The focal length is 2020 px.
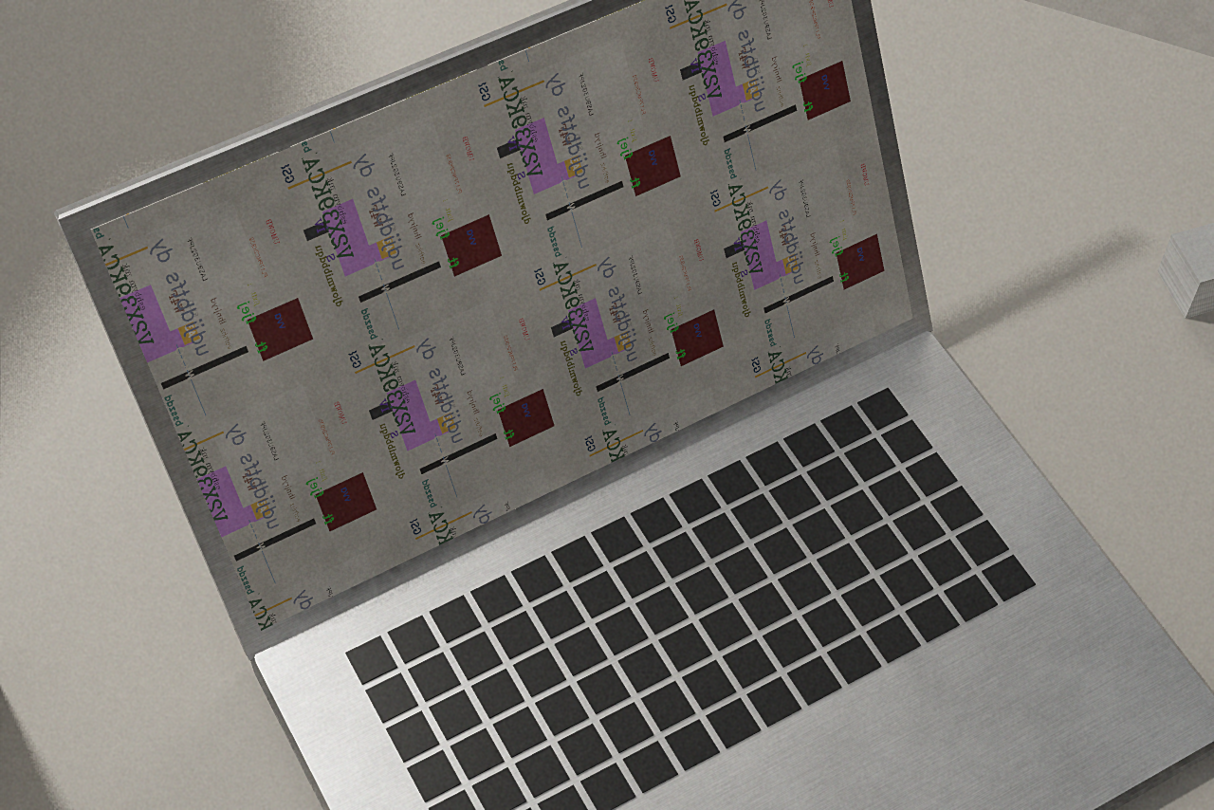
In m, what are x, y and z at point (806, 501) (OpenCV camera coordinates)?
(0.085, 0.041, 0.855)

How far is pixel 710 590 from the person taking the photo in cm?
83.3

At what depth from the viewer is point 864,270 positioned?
87.5cm

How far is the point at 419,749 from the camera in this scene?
2.610 feet

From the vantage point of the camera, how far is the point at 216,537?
79.1 centimetres

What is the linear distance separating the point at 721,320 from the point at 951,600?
0.151m

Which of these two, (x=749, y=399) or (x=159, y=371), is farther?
(x=749, y=399)

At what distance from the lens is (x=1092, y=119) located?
98.4 centimetres

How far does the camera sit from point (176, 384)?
2.488 feet

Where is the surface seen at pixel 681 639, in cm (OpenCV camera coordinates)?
(3.0, 9.6, 82.1)

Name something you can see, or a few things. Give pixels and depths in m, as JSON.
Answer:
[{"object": "laptop", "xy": [619, 441], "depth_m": 0.855}]

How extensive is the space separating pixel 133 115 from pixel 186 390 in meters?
0.275

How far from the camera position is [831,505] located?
0.854m

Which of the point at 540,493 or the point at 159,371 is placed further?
the point at 540,493

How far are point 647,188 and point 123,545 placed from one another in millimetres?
271

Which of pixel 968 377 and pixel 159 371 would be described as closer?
pixel 159 371

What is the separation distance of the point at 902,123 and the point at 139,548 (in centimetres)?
41.5

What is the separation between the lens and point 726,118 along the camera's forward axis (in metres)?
0.816
